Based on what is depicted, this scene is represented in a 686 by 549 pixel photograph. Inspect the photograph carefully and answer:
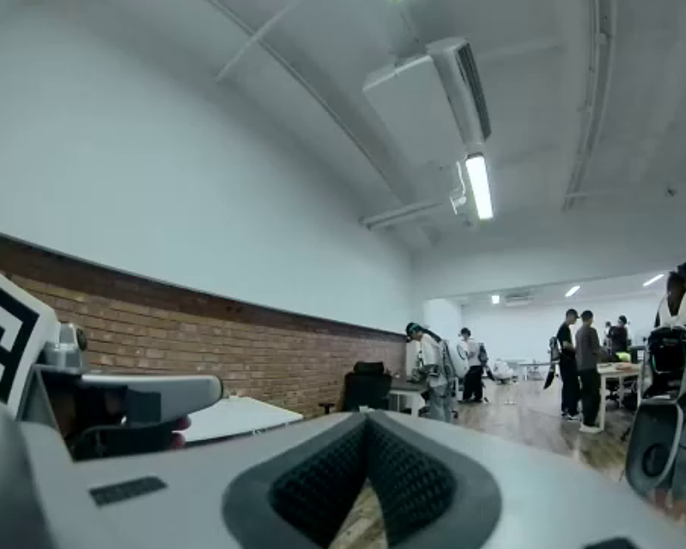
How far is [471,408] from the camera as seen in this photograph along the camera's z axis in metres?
3.489

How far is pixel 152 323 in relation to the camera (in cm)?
112.8

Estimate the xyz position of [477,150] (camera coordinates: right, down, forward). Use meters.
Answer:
(1.253, -1.217, 1.856)

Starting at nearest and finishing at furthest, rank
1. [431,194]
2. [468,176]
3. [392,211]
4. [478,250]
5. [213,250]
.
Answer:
[213,250] → [468,176] → [392,211] → [431,194] → [478,250]

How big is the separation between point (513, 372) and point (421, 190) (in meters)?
5.058

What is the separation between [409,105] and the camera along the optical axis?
1414mm

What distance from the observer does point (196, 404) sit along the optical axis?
5.23 inches

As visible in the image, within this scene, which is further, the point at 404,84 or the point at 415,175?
the point at 415,175

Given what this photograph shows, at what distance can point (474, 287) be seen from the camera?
3480 mm

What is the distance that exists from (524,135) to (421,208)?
1523 millimetres

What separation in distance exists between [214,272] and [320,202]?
1374mm

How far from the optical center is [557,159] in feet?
6.851

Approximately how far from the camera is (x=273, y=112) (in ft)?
6.400

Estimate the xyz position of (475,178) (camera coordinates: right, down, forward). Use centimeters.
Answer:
(135.4, -103.3, 207.8)

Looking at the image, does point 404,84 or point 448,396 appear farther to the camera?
point 448,396

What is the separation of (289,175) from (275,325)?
1367 mm

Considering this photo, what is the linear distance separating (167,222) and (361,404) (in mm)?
2200

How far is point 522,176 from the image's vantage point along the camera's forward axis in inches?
99.28

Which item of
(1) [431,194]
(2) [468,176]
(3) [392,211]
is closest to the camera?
(2) [468,176]

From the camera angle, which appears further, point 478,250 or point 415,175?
point 478,250

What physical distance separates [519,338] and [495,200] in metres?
3.604

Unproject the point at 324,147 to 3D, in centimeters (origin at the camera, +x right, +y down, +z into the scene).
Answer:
(-22.1, -138.0, 235.5)

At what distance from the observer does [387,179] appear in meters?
2.660
